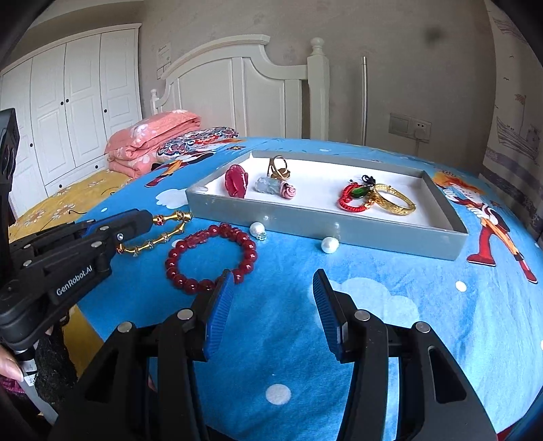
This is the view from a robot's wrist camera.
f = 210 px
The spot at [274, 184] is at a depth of 0.254 meters.
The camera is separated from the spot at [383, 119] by 0.685 meters.
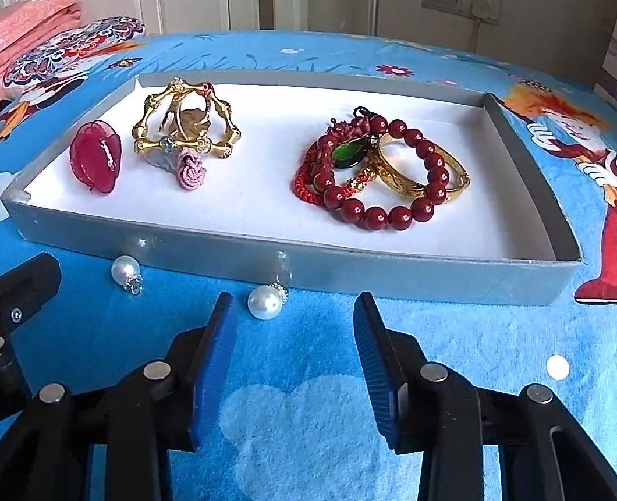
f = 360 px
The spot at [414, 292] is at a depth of 0.146 meters.
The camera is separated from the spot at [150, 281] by 0.156 meters.
